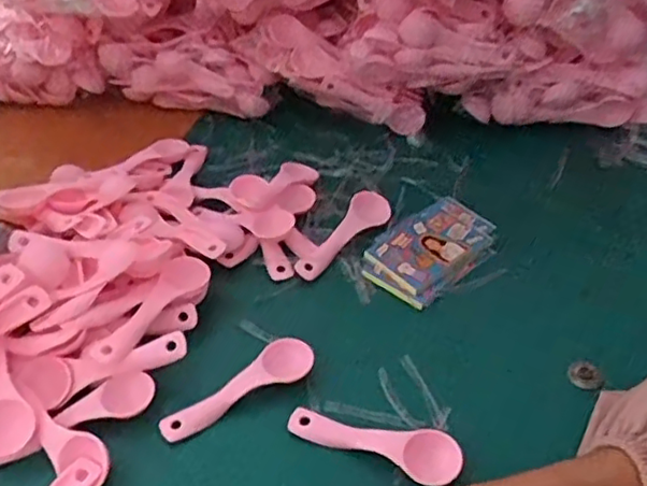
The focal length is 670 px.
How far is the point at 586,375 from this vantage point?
45.3 centimetres

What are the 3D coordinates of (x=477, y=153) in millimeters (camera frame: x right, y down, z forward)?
(160, -93, 691)

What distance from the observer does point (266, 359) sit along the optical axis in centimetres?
46.7

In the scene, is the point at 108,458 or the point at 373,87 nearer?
the point at 108,458

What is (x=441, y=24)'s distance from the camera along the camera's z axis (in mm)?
598

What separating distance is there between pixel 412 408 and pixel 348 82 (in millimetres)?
339

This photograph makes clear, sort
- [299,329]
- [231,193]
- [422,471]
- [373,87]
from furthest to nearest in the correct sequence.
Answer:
[373,87]
[231,193]
[299,329]
[422,471]

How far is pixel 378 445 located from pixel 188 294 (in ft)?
0.608

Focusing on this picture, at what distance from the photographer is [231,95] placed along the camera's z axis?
0.698 metres

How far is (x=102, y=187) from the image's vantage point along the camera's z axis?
1.852 feet

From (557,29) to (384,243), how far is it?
0.792ft

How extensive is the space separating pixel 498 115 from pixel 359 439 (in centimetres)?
37.8

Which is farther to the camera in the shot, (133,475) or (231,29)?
(231,29)

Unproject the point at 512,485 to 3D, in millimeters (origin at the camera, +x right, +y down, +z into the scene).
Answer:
(97, 124, 342)

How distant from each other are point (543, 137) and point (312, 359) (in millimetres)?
347

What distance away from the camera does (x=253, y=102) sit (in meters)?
0.701

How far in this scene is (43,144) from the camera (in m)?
0.725

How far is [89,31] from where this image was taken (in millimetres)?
700

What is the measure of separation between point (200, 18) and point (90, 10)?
0.353 ft

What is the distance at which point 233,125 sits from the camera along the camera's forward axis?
2.394 feet

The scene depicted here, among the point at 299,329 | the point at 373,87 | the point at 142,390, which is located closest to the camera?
the point at 142,390

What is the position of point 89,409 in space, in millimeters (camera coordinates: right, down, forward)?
(-156, 111, 445)

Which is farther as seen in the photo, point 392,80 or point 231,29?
point 231,29
